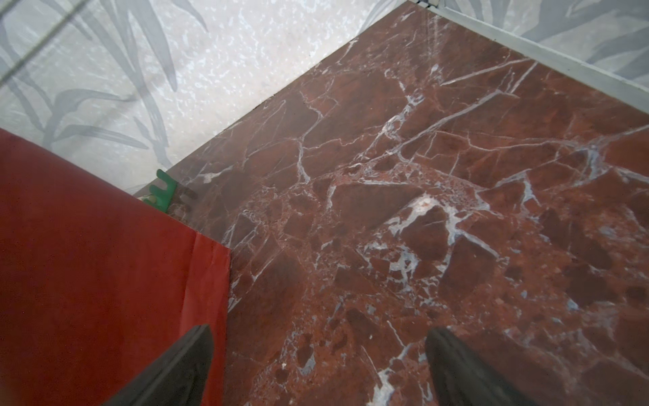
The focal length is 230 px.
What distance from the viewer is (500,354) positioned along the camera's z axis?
0.503 ft

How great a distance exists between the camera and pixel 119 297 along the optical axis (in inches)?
6.57

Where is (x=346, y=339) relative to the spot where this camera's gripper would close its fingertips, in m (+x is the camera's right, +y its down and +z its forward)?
(0.024, 0.058, 0.101)

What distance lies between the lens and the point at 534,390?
140 millimetres

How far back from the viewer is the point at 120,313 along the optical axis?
165 millimetres

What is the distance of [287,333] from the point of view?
0.219m

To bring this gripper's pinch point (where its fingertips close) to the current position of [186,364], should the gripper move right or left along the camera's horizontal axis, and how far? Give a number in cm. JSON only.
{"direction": "left", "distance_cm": 4.5}

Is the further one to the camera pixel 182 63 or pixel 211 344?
pixel 182 63

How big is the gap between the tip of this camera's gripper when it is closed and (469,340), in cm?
13.4

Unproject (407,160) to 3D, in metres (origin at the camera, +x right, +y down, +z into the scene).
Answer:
(0.099, -0.044, 0.249)

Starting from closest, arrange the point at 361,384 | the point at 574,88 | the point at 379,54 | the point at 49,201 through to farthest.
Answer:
1. the point at 49,201
2. the point at 361,384
3. the point at 574,88
4. the point at 379,54

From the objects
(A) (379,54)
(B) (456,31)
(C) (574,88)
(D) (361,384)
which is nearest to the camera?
(D) (361,384)

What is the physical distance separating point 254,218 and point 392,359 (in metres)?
0.217

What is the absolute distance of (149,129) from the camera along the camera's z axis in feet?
1.463

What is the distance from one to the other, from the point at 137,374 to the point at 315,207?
0.660 ft

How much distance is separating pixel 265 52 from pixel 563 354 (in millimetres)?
506

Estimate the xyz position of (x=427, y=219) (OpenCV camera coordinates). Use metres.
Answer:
(0.103, 0.013, 0.213)

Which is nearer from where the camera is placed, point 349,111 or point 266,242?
point 266,242

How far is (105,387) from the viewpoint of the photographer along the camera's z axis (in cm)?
14.6

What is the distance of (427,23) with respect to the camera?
0.339m

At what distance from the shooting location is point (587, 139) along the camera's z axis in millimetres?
188

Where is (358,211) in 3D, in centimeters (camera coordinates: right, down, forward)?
(4.5, 0.7, 24.7)

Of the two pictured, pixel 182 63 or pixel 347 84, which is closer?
pixel 347 84

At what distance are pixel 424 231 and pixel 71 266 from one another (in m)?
0.264

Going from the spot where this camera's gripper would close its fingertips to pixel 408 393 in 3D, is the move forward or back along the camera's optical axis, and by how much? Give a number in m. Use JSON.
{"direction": "forward", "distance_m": 0.068}

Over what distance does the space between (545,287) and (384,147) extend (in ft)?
0.589

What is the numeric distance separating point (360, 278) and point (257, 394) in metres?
0.135
